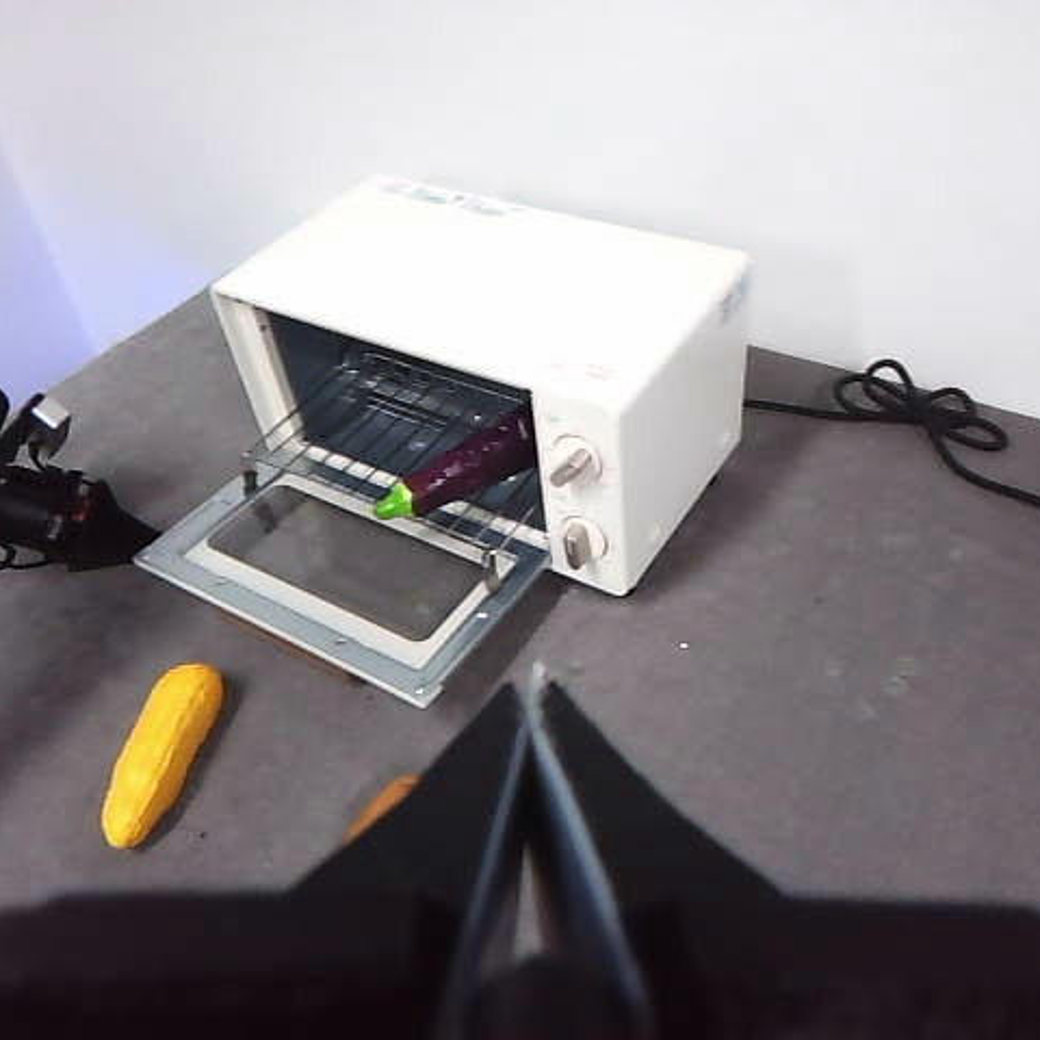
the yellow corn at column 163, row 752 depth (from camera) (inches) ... 25.4
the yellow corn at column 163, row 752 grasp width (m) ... 0.048
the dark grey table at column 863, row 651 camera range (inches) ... 27.5
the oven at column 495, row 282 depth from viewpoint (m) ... 0.708
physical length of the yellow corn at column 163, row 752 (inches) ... 5.2
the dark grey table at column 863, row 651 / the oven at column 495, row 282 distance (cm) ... 37.4
